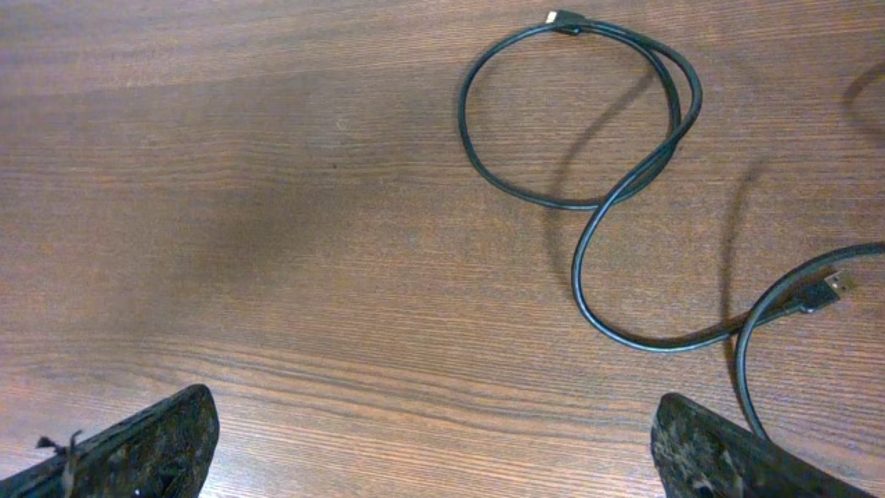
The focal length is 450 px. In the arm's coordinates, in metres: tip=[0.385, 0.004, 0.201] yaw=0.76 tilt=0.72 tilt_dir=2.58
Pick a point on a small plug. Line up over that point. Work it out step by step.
Small plug: pixel (827, 289)
Going straight down, the gripper lands at: (507, 384)
Error right in the picture ≈ 0.187 m
Error up in the picture ≈ 0.055 m
Picture right, in the arm's axes = (cos(yaw), sin(yaw)) = (cos(0.76), sin(0.76)) = (0.725, 0.689)
Picture up, in the arm's axes = (-sin(yaw), cos(yaw)) = (-0.689, 0.725)
Move = error right × picture right + error up × picture up = 0.187 × (0.725, 0.689) + 0.055 × (-0.689, 0.725) = (0.098, 0.169) m
Goal = tip + move = (0.385, 0.004) + (0.098, 0.169) = (0.483, 0.173) m
Length of the move = √(0.098² + 0.169²) = 0.195 m
Lined up before the move (within 0.02 m)? 0.195 ≥ 0.02, so no
